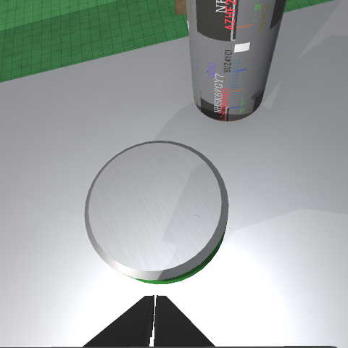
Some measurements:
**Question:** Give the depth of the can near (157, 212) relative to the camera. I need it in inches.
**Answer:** Roughly 6.6 inches.

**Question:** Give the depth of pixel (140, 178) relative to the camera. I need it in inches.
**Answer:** Roughly 7.0 inches.

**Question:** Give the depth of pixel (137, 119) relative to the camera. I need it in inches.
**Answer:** Roughly 9.4 inches.

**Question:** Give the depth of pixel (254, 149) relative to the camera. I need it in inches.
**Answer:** Roughly 8.5 inches.

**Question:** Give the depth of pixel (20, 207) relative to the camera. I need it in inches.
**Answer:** Roughly 8.6 inches.

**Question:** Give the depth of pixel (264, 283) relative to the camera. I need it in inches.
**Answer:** Roughly 7.0 inches.

